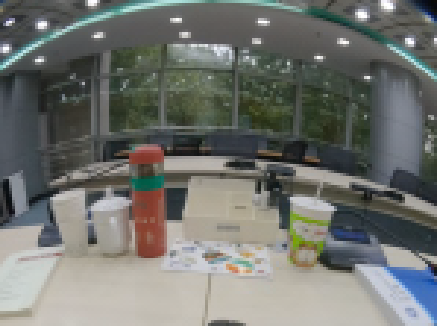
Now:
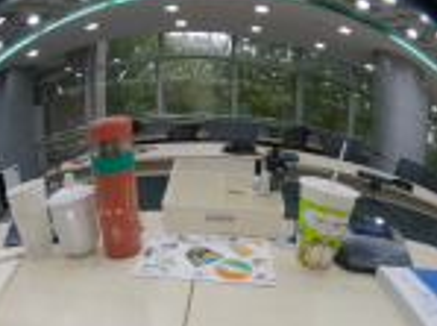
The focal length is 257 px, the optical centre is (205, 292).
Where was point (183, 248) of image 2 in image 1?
[200, 250]
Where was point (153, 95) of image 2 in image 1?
[156, 105]
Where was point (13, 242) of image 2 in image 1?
[46, 242]
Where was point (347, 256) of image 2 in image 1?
[329, 258]
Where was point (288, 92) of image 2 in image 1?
[288, 103]
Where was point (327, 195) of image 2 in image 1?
[310, 210]
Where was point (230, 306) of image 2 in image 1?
[239, 292]
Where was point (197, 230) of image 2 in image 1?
[210, 237]
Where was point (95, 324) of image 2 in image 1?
[138, 303]
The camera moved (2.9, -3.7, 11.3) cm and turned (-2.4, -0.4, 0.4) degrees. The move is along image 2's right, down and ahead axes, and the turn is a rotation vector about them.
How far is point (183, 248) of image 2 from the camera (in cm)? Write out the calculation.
In image 1: (200, 250)
Lens distortion: small
Corrected for the turn = (200, 250) rotated by (2.4, 0.4, -0.4) degrees = (201, 239)
Disparity in x = 201 - 183 = 18 px
Pixels from centre = 201 - 205 = -4 px
Depth = (focal length × move right - pixels from centre × move ahead) / disparity = (257 × 2.9 - (-4) × 11.3) / 18 = (745.3 - (-45.2)) / 18 = 790.5 / 18 = 43.9 cm
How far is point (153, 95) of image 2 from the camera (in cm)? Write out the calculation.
In image 1: (156, 105)
Lens distortion: too large to triangulate
Depth ≈ 368.0 cm
